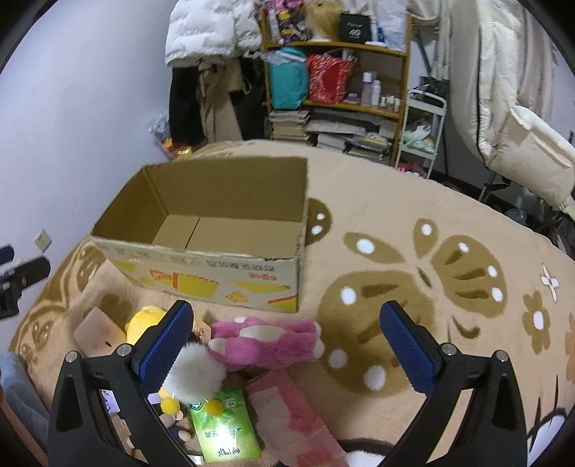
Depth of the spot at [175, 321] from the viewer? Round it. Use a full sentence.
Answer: The image puts the spot at [175, 321] at a depth of 8 centimetres.
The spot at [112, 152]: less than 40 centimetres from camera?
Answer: nope
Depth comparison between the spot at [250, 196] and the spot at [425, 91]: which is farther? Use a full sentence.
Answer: Seen from the camera, of the spot at [250, 196] and the spot at [425, 91] the further one is the spot at [425, 91].
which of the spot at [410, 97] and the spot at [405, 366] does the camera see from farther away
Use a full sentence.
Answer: As for the spot at [410, 97] and the spot at [405, 366], the farther away is the spot at [410, 97].
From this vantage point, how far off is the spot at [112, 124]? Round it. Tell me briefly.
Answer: The depth of the spot at [112, 124] is 77 centimetres.
